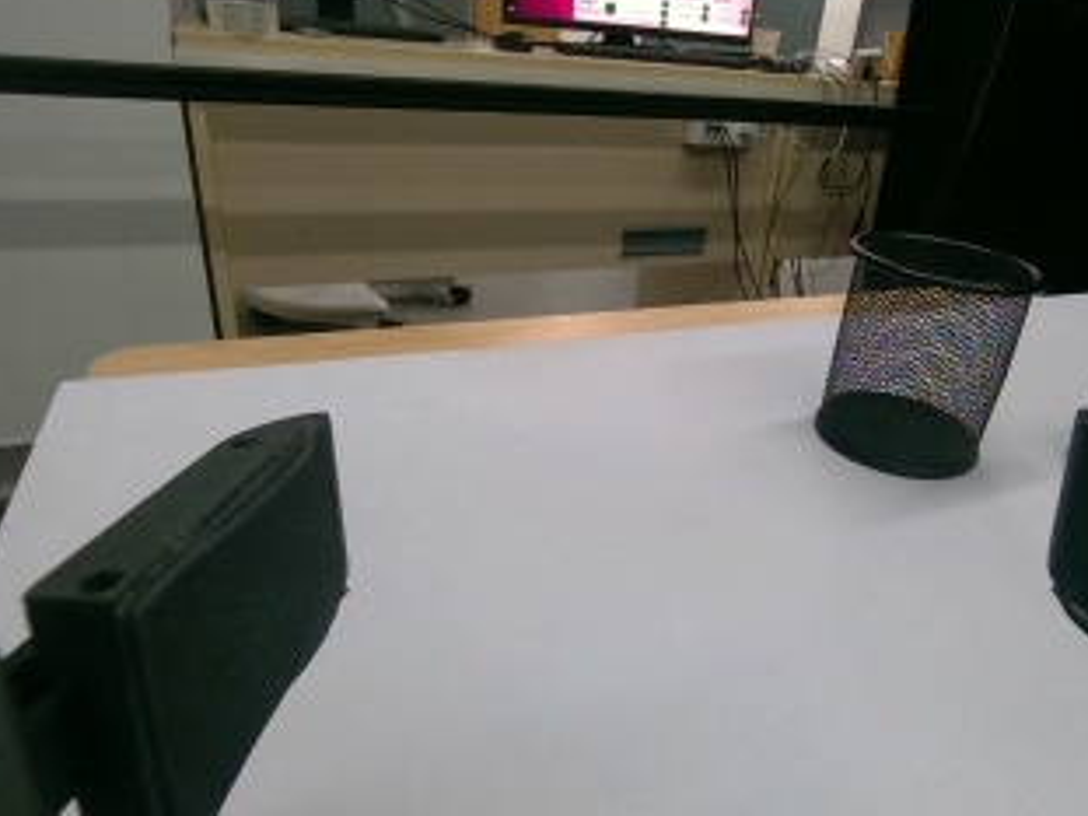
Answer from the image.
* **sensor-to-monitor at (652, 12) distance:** 1780 millimetres
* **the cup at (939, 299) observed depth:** 327 millimetres
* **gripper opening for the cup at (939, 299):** 77 millimetres
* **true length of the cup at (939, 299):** 126 millimetres
